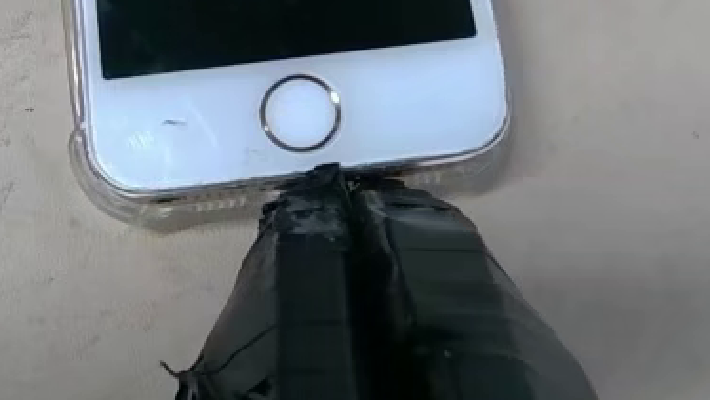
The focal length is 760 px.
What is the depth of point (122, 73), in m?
0.105
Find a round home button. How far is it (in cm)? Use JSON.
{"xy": [303, 111], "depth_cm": 10.6}
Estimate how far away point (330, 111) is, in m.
0.106
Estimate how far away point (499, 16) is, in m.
0.114
